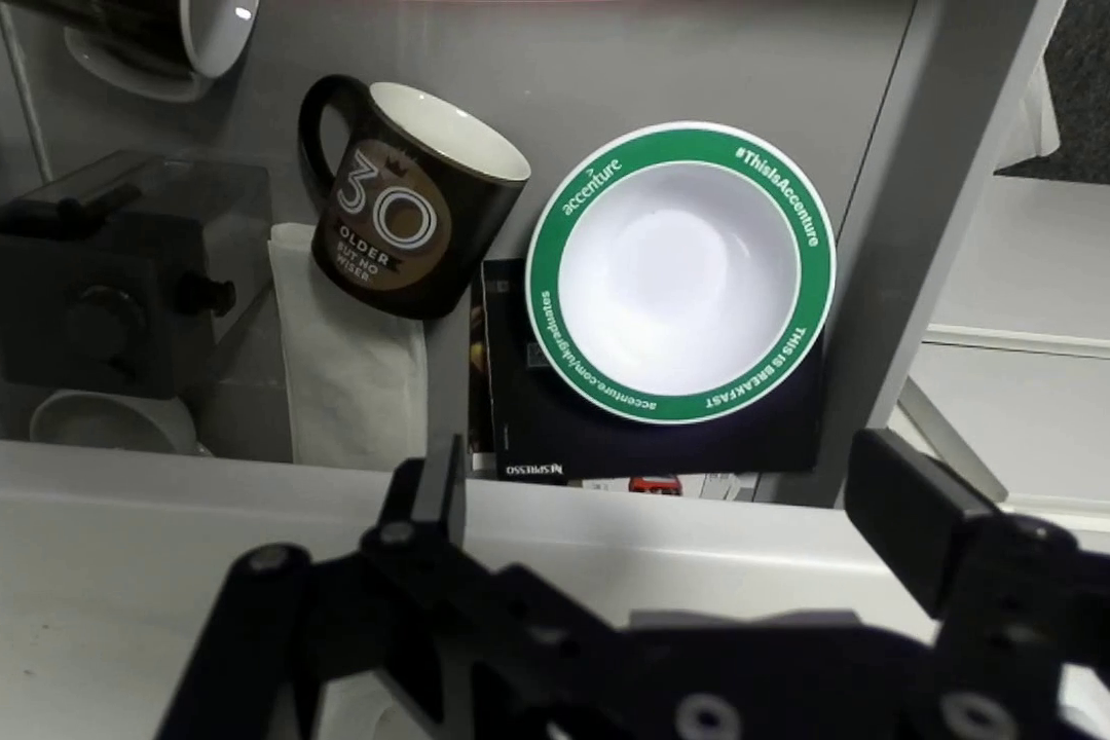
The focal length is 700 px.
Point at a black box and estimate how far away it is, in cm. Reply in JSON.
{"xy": [561, 440], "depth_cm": 46.6}
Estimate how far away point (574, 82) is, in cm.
38.6
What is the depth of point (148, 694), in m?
0.35
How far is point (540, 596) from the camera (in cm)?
9.3
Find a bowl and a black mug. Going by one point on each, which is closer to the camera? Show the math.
Bowl: at (680, 255), depth ≈ 41.4 cm
Black mug: at (424, 188), depth ≈ 32.8 cm
Depths: 32.8 < 41.4
Closer: black mug
